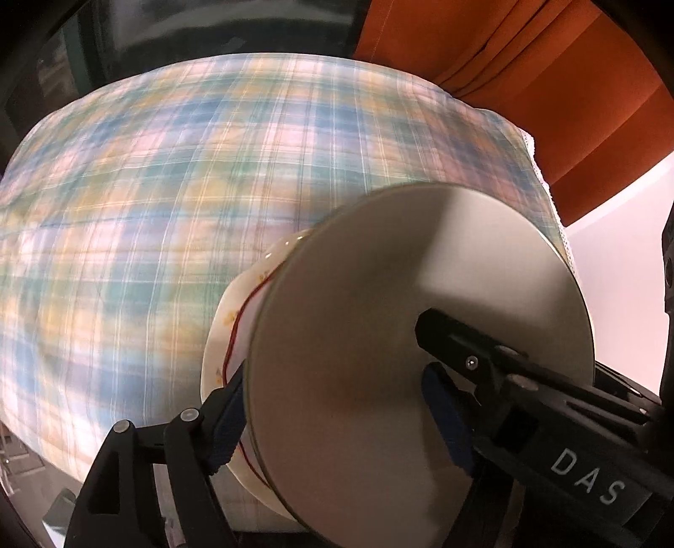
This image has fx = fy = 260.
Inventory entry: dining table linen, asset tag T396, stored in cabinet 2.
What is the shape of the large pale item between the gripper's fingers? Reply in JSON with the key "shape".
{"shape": "round"}
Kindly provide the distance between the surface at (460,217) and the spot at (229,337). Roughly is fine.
121 millimeters
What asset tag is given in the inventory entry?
T396
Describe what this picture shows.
A black gripper holds a round, pale dish above another dish with a decorated rim, on a table covered with a pastel plaid cloth, with an orange curtain behind.
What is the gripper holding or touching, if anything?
A round, pale dish
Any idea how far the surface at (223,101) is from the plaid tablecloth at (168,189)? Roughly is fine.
152 millimeters
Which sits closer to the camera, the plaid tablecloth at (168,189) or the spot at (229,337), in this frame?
the spot at (229,337)
